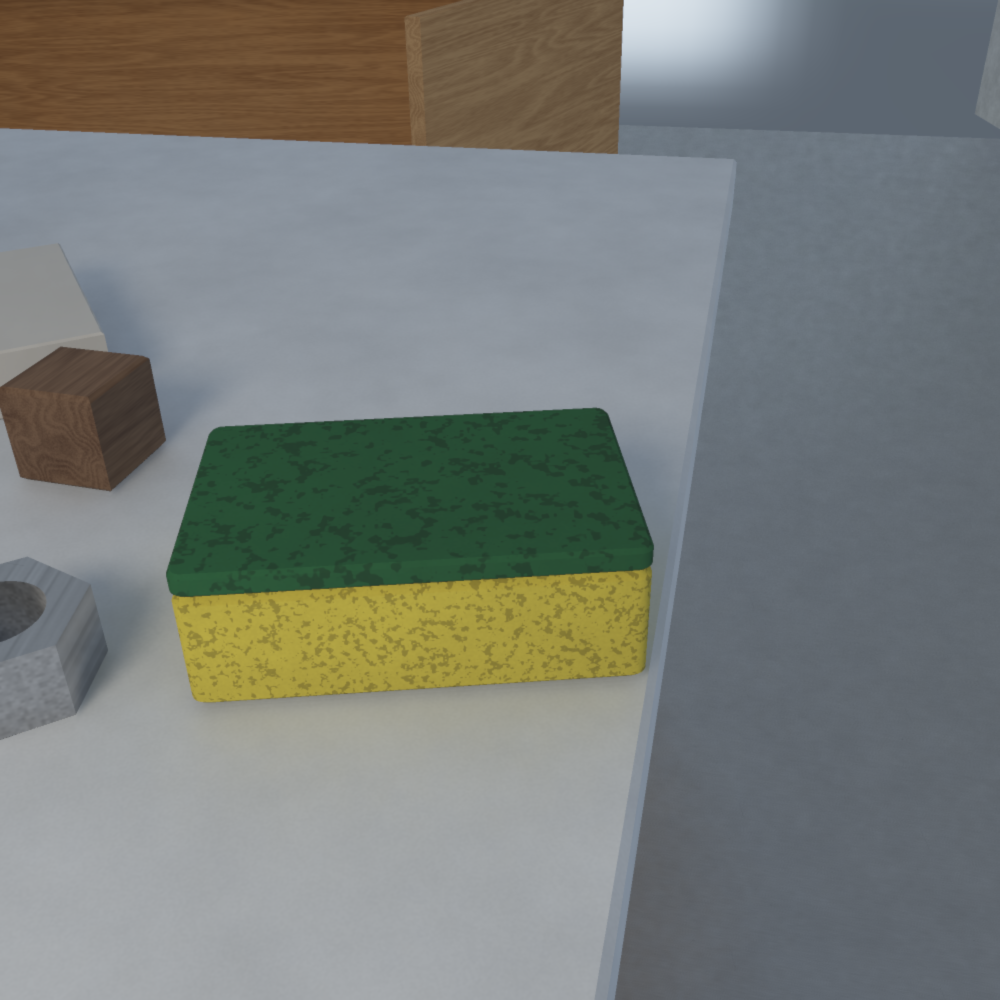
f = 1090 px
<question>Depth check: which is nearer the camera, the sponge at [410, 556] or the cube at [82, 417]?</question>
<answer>the sponge</answer>
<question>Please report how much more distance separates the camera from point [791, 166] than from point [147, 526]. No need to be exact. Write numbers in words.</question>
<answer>three hundred fifty-eight centimetres</answer>
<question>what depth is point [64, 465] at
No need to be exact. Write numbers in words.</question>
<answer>thirty-three centimetres</answer>
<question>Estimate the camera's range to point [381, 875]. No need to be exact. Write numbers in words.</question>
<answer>twenty-one centimetres</answer>
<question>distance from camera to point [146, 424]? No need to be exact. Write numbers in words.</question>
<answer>thirty-four centimetres</answer>
